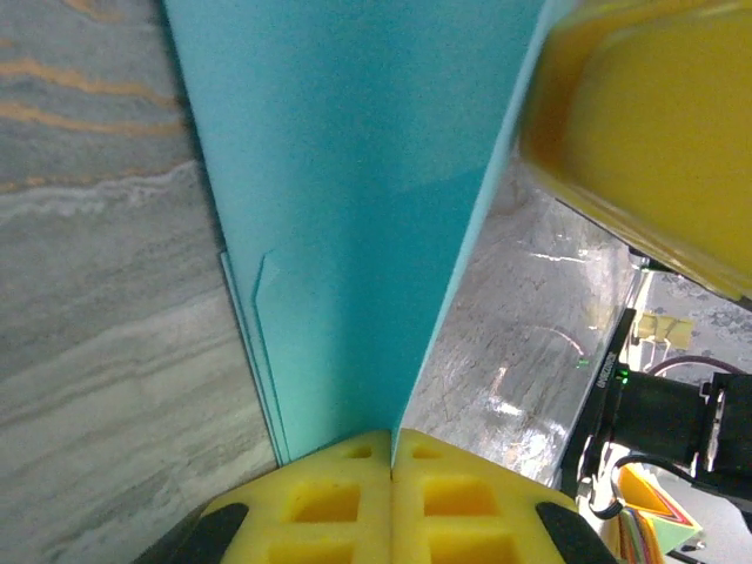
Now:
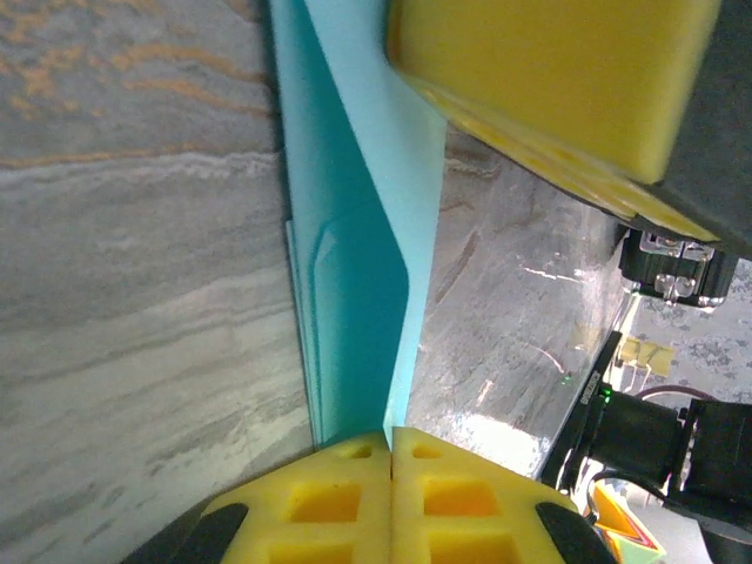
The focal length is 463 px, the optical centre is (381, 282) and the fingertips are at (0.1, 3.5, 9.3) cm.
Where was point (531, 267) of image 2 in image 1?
[532, 251]
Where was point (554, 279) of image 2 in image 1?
[556, 261]
